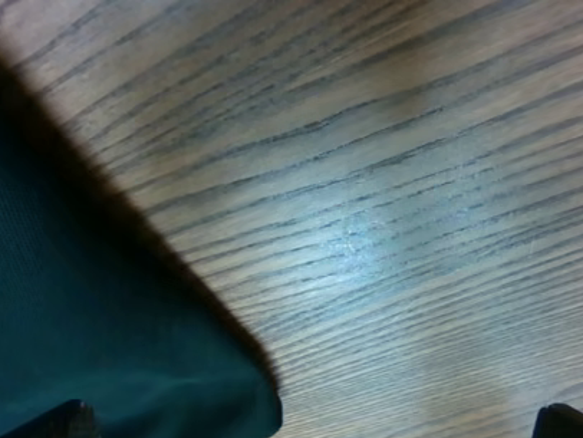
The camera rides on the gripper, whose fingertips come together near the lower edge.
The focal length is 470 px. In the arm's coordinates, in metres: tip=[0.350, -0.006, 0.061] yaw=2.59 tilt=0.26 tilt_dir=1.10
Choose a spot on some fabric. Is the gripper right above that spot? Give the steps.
Fabric: pixel (26, 315)
Spot straight below the gripper: (311, 229)
Error right in the image ≈ -0.094 m
Error up in the image ≈ -0.026 m
Image right, in the arm's axes = (cos(yaw), sin(yaw)) = (cos(2.59), sin(2.59)) = (-0.852, 0.524)
Image up, in the arm's axes = (-sin(yaw), cos(yaw)) = (-0.524, -0.852)
Move = error right · image right + error up · image up = -0.094 · (-0.852, 0.524) + (-0.026) · (-0.524, -0.852) = (0.094, -0.027) m
Target = tip + move = (0.350, -0.006) + (0.094, -0.027) = (0.444, -0.033) m
Distance to move = √(0.094² + (-0.027)²) = 0.098 m
Lined up (within 0.02 m)? 0.098 ≥ 0.02, so no
